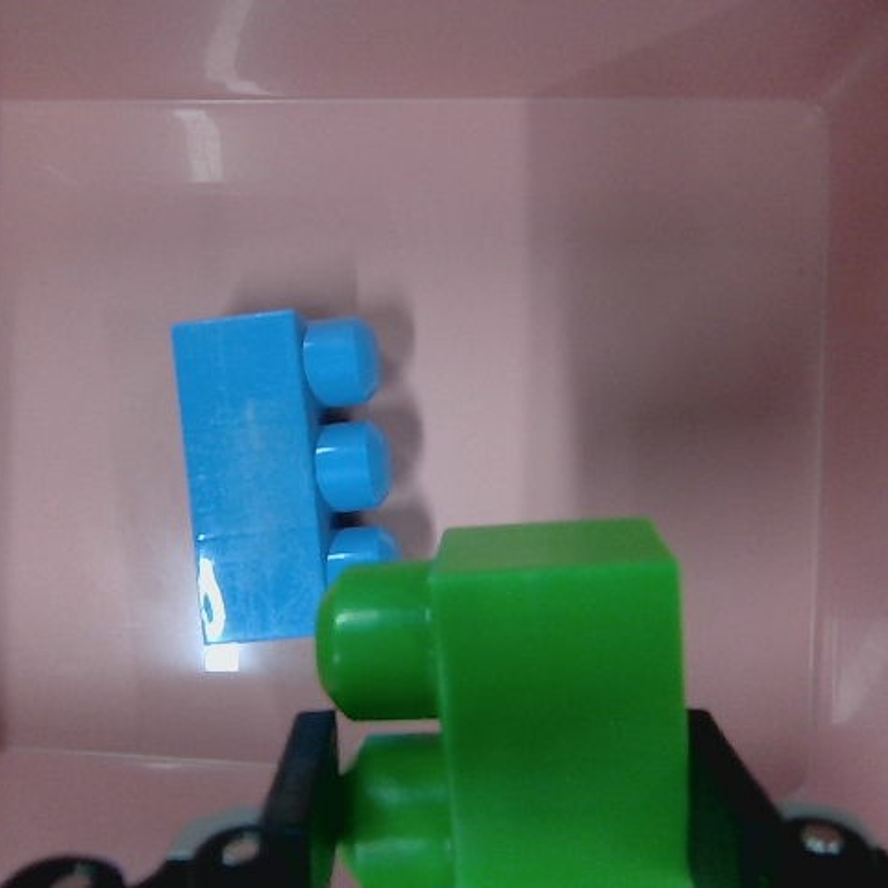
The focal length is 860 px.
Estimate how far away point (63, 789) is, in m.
0.27
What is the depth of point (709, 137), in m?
0.28
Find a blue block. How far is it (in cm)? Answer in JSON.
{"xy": [274, 470], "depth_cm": 25.1}
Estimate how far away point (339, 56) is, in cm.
25.7
